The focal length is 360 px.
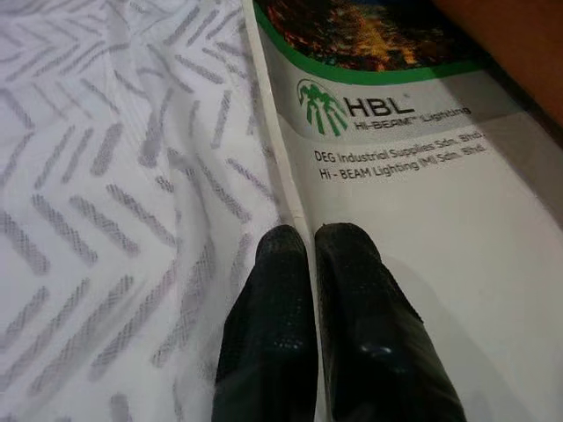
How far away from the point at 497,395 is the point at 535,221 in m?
0.063

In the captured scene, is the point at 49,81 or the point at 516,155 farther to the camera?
the point at 49,81

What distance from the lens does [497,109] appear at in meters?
0.154

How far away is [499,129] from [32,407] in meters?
0.196

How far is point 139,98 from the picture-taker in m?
0.181

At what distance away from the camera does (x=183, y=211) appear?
0.455 ft

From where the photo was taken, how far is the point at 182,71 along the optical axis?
0.605 ft

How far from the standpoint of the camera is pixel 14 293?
0.126 m

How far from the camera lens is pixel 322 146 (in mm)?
141

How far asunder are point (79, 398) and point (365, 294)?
100mm

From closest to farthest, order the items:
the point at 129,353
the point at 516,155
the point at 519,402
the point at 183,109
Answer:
1. the point at 519,402
2. the point at 129,353
3. the point at 516,155
4. the point at 183,109

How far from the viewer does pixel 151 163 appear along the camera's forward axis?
157mm

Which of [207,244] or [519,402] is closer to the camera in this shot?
[519,402]

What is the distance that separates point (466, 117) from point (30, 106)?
208 mm

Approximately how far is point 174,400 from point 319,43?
0.520 feet

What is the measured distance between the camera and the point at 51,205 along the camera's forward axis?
145 millimetres

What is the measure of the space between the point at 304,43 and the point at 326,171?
0.072 meters

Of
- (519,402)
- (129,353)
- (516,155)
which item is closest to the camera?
(519,402)

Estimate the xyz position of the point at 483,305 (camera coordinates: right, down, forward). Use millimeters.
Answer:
(60, 29, 108)

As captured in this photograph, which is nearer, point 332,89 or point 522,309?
point 522,309

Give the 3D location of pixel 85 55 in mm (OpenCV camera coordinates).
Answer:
(-115, -89, 205)

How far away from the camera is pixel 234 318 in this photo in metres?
0.066

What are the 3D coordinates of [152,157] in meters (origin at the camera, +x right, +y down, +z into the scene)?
(-0.059, -0.023, 0.158)
